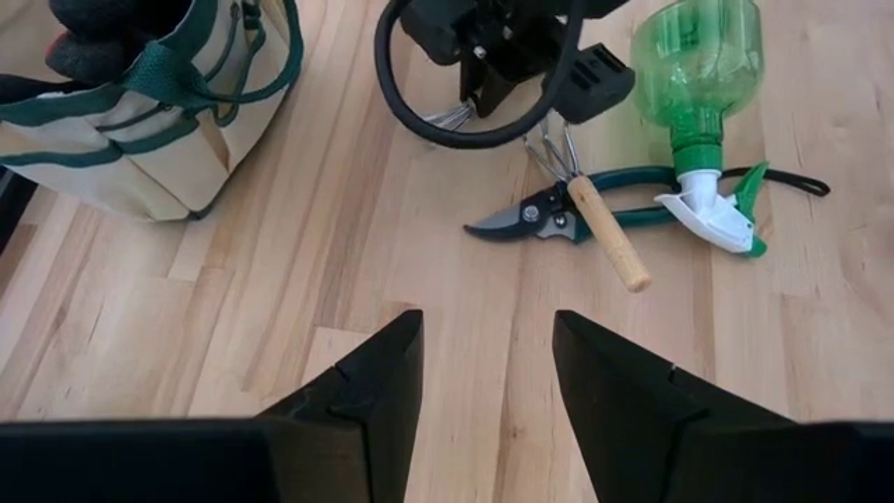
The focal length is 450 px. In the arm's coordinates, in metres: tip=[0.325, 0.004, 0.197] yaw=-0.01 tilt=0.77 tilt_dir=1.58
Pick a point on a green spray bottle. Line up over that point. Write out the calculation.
Green spray bottle: pixel (696, 41)
Where the gripper would land: (475, 412)
Error right in the picture ≈ 0.155 m
Error up in the picture ≈ 0.232 m
Picture right, in the arm's axes = (cos(yaw), sin(yaw)) = (cos(-0.01), sin(-0.01)) = (1.000, -0.010)
Picture up, in the arm's axes = (-sin(yaw), cos(yaw)) = (0.010, 1.000)
Move = error right * picture right + error up * picture up = 0.155 * (1.000, -0.010) + 0.232 * (0.010, 1.000) = (0.157, 0.230) m
Goal = tip + move = (0.325, 0.004) + (0.157, 0.230) = (0.482, 0.234) m
Length of the move = sqrt(0.157^2 + 0.230^2) = 0.278 m
Already lined up (within 0.02 m)? 0.278 >= 0.02, so no
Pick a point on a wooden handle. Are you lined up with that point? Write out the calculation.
Wooden handle: pixel (632, 270)
Where the gripper would land: (475, 412)
Error right in the picture ≈ 0.094 m
Error up in the picture ≈ 0.075 m
Picture right, in the arm's axes = (cos(yaw), sin(yaw)) = (cos(-0.01), sin(-0.01)) = (1.000, -0.010)
Picture up, in the arm's axes = (-sin(yaw), cos(yaw)) = (0.010, 1.000)
Move = error right * picture right + error up * picture up = 0.094 * (1.000, -0.010) + 0.075 * (0.010, 1.000) = (0.095, 0.074) m
Goal = tip + move = (0.325, 0.004) + (0.095, 0.074) = (0.420, 0.078) m
Length of the move = sqrt(0.095^2 + 0.074^2) = 0.120 m
Lined up (within 0.02 m)? 0.120 >= 0.02, so no
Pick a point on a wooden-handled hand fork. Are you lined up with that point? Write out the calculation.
Wooden-handled hand fork: pixel (612, 239)
Where the gripper would land: (475, 412)
Error right in the picture ≈ 0.087 m
Error up in the picture ≈ 0.097 m
Picture right, in the arm's axes = (cos(yaw), sin(yaw)) = (cos(-0.01), sin(-0.01)) = (1.000, -0.010)
Picture up, in the arm's axes = (-sin(yaw), cos(yaw)) = (0.010, 1.000)
Move = error right * picture right + error up * picture up = 0.087 * (1.000, -0.010) + 0.097 * (0.010, 1.000) = (0.088, 0.096) m
Goal = tip + move = (0.325, 0.004) + (0.088, 0.096) = (0.413, 0.100) m
Length of the move = sqrt(0.088^2 + 0.096^2) = 0.130 m
Lined up (within 0.02 m)? 0.130 >= 0.02, so no
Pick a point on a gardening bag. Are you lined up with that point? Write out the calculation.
Gardening bag: pixel (134, 144)
Where the gripper would land: (475, 412)
Error right in the picture ≈ -0.186 m
Error up in the picture ≈ 0.130 m
Picture right, in the arm's axes = (cos(yaw), sin(yaw)) = (cos(-0.01), sin(-0.01)) = (1.000, -0.010)
Picture up, in the arm's axes = (-sin(yaw), cos(yaw)) = (0.010, 1.000)
Move = error right * picture right + error up * picture up = -0.186 * (1.000, -0.010) + 0.130 * (0.010, 1.000) = (-0.185, 0.132) m
Goal = tip + move = (0.325, 0.004) + (-0.185, 0.132) = (0.140, 0.136) m
Length of the move = sqrt((-0.185)^2 + 0.132^2) = 0.227 m
Lined up (within 0.02 m)? 0.227 >= 0.02, so no
